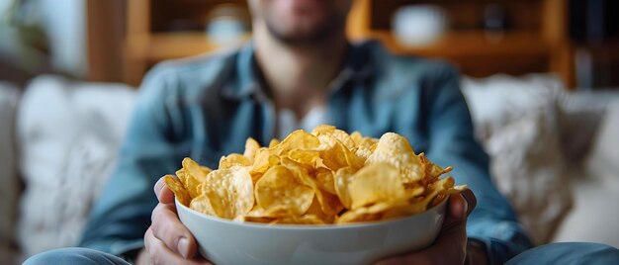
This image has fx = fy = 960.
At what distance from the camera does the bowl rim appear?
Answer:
about 0.81 meters
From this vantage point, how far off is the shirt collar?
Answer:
about 1.41 meters
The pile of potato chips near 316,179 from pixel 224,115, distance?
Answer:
about 0.55 meters
